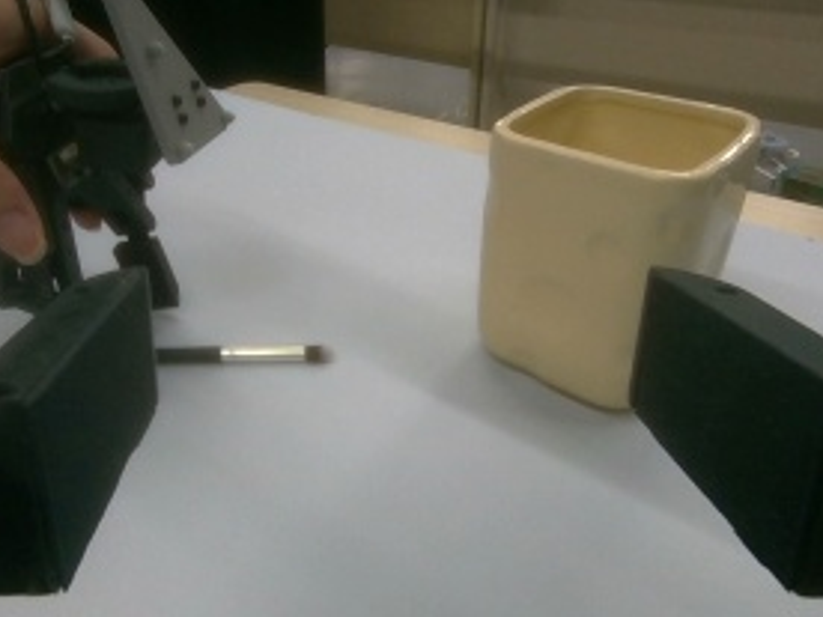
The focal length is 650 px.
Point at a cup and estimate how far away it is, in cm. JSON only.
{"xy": [609, 233], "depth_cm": 23.1}
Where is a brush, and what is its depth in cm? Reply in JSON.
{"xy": [243, 350], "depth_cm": 31.9}
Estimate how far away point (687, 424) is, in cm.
8.9
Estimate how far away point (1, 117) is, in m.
0.238
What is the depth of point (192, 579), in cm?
22.0
